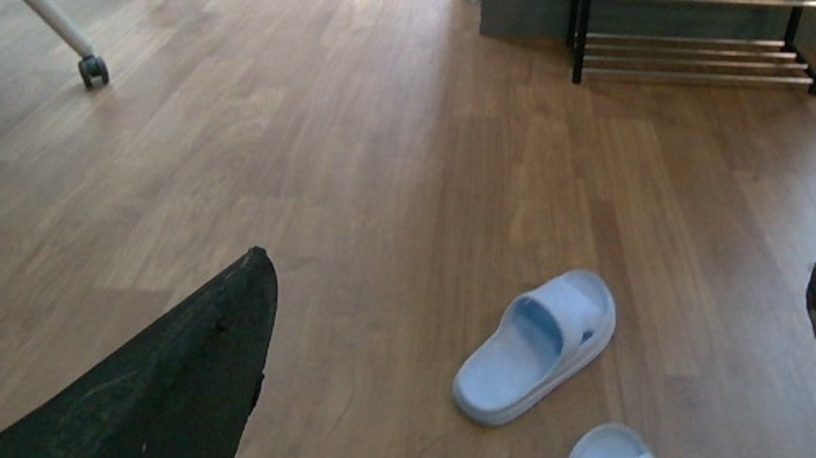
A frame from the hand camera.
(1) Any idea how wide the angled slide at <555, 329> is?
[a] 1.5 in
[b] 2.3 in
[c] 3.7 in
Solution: c
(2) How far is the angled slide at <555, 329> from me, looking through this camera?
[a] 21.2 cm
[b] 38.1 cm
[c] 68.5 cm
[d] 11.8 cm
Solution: c
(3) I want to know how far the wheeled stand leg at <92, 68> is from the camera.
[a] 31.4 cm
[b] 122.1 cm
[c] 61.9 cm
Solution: b
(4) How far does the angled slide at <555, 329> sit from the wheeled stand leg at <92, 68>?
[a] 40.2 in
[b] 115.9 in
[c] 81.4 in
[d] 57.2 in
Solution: a
